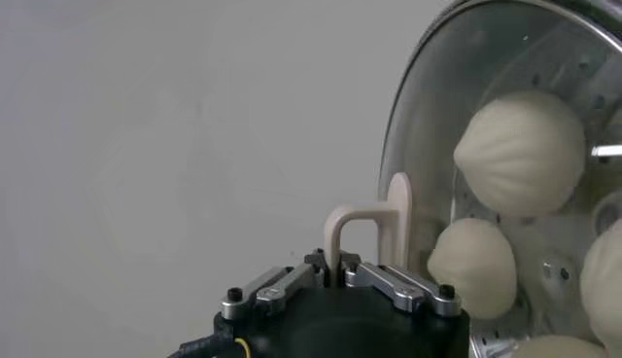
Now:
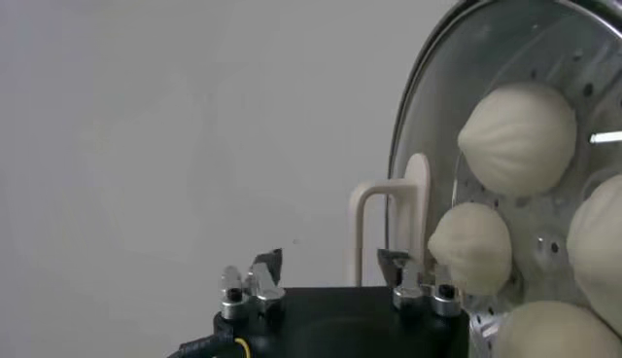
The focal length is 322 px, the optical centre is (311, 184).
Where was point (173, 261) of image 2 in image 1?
[169, 274]
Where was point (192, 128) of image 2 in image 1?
[183, 138]
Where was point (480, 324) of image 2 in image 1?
[486, 347]
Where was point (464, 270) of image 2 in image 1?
[466, 293]
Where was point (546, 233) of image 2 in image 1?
[554, 258]
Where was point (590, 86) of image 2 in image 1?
[600, 98]
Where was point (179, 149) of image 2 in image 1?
[170, 160]
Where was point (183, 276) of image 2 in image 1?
[179, 290]
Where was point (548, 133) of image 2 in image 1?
[554, 149]
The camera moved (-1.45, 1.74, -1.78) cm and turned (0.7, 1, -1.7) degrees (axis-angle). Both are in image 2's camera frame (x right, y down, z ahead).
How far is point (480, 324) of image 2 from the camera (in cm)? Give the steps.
Match in image 1: (486, 347)
Lens distortion: small
With the camera's turn undone = (486, 347) rotated by (-0.7, -1, 1.7) degrees = (475, 355)
Shift in y = 355 − 324 = 31 px
Pixels from centre = 355 − 184 = 171 px
Depth = (focal length × move down − pixels from centre × move ahead) ÷ shift = (322 × 1.74 − 171 × (-1.78)) ÷ 31 = (560.28 − (-304.38)) ÷ 31 = 864.66 ÷ 31 = 27.9 cm
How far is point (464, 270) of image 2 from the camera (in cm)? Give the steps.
Match in image 1: (466, 293)
Lens distortion: small
With the camera's turn undone = (466, 293) rotated by (-0.7, -1, 1.7) degrees = (456, 301)
Shift in y = 301 − 270 = 31 px
Pixels from centre = 301 − 184 = 117 px
Depth = (focal length × move down − pixels from centre × move ahead) ÷ shift = (322 × 1.74 − 117 × (-1.78)) ÷ 31 = (560.28 − (-208.26)) ÷ 31 = 768.54 ÷ 31 = 24.8 cm
